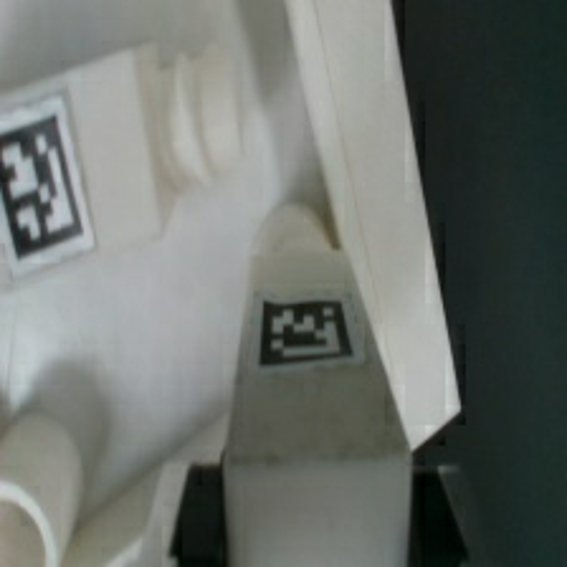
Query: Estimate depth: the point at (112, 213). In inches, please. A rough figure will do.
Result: 5
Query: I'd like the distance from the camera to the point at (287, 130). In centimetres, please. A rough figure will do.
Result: 15
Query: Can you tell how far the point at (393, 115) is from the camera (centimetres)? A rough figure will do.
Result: 12
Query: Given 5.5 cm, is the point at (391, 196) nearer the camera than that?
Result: no
